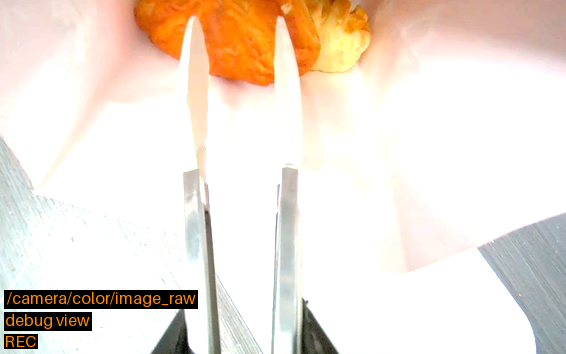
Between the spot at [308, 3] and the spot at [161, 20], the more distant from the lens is the spot at [308, 3].
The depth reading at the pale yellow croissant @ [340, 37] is 22 cm.
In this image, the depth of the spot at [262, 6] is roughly 17 cm.
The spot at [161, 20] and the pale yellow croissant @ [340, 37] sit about 15 cm from each other.
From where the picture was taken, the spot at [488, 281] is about 28 cm away.
